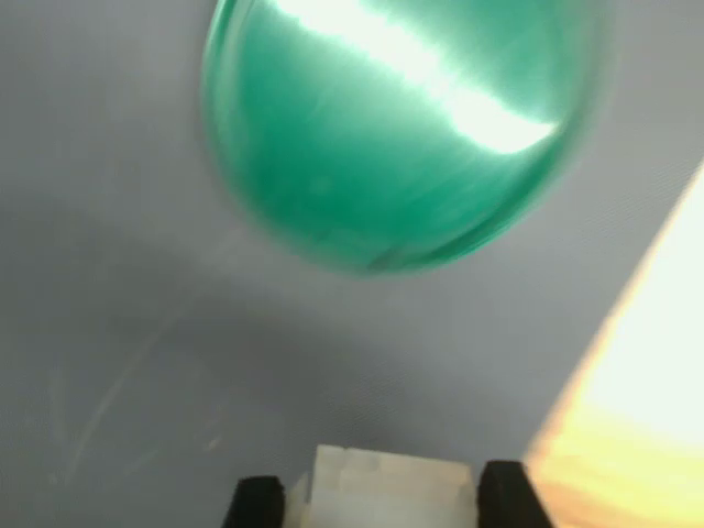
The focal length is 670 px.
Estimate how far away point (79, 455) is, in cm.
19.1
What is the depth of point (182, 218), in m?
0.175
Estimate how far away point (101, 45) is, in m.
0.162
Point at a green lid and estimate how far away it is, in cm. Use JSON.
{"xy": [397, 132], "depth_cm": 16.9}
